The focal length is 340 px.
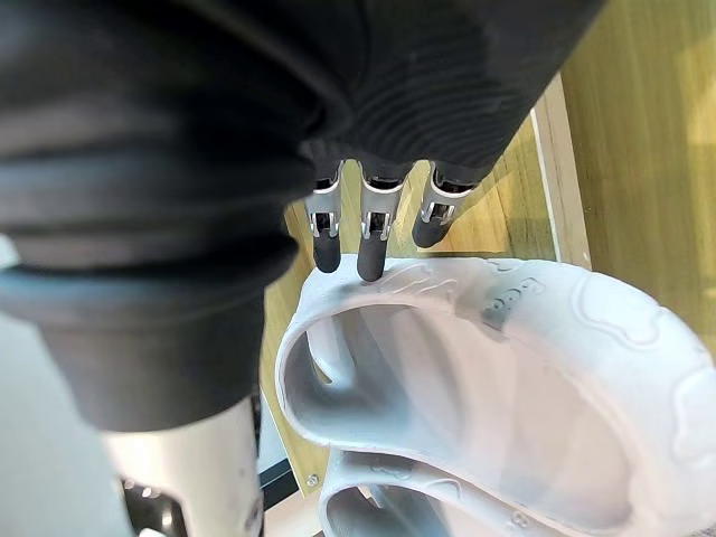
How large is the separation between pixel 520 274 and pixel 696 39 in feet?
0.505

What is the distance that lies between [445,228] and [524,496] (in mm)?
109

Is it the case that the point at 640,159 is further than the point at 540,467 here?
Yes

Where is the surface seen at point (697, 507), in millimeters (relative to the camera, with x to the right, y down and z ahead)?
(109, 70, 101)

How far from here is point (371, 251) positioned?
145 mm

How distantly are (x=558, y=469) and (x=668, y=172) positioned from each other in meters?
0.173

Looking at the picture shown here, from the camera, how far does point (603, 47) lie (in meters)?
0.182

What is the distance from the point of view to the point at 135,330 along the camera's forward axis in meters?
0.046

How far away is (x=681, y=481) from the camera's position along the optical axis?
0.102 m

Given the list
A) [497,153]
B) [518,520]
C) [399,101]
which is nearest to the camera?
[399,101]

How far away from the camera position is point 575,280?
0.133 metres

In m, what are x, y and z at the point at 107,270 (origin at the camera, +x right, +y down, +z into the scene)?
(-0.032, -0.002, 0.045)

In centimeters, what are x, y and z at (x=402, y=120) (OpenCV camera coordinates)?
(1.0, -3.0, 6.2)

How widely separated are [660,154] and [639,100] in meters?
0.032

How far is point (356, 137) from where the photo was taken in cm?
6.6

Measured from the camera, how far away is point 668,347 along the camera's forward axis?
0.368 ft

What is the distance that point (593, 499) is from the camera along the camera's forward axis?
0.121 metres

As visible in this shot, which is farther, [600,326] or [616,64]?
[616,64]

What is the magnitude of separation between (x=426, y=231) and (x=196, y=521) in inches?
4.55

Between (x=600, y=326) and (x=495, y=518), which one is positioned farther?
(x=495, y=518)

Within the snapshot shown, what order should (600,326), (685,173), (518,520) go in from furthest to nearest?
(685,173) → (518,520) → (600,326)

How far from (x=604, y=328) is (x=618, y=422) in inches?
1.20

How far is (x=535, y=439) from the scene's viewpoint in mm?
135
